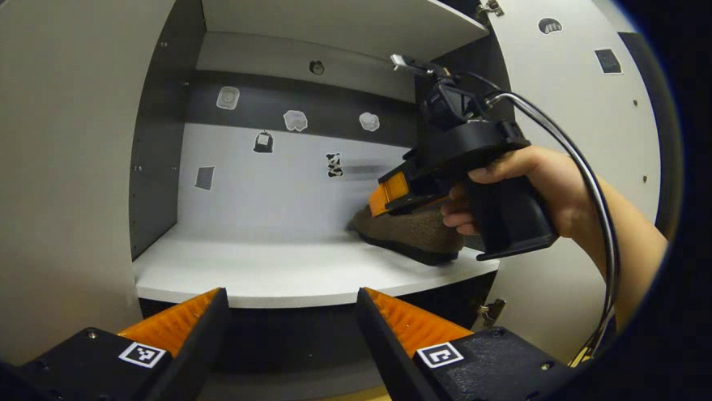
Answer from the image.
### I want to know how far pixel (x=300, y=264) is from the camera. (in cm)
Roughly 29.6 centimeters.

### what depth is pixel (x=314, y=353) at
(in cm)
Roughly 35.8 centimeters.

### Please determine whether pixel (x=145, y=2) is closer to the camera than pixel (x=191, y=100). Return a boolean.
True

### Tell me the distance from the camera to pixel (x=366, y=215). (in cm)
Roughly 44.6 centimeters.

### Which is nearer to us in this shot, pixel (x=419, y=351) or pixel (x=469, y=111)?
Pixel (x=419, y=351).

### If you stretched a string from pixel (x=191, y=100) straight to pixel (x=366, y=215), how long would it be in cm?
Roughly 38.9 centimeters.

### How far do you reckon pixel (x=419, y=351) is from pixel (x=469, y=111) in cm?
Roughly 24.2 centimeters.

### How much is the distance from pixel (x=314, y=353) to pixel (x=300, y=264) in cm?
Roughly 21.2 centimeters.

